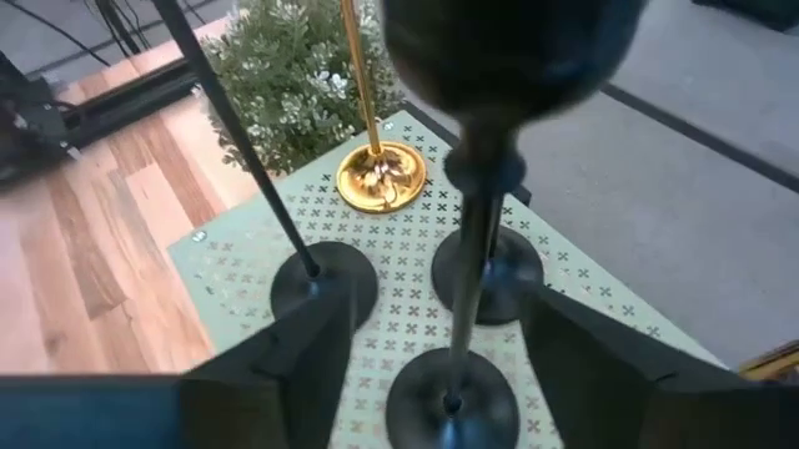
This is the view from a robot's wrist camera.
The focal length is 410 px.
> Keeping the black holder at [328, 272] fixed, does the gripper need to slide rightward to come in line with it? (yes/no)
no
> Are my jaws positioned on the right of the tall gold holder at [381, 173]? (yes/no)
yes
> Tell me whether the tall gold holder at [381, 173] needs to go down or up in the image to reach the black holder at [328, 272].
down
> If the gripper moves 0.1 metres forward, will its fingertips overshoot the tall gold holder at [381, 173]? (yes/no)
no
